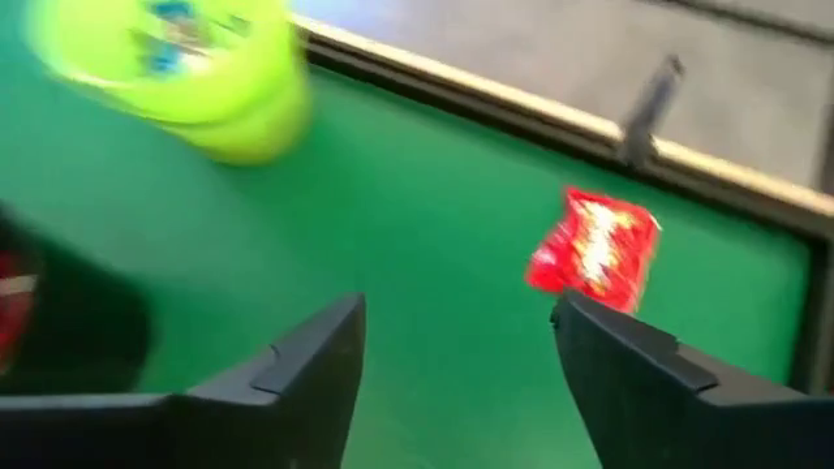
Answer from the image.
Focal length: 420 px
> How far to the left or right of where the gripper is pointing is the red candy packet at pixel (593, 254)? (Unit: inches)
4 inches to the right
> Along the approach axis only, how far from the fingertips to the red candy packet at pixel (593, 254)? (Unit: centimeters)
17 centimeters
